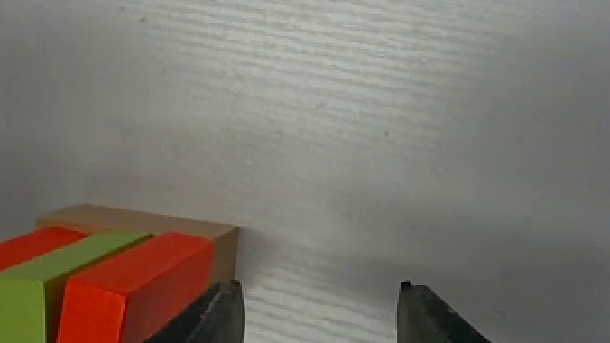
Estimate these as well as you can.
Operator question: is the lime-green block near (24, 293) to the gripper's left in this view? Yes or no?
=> yes
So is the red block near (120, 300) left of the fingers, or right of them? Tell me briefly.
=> Confirmed: left.
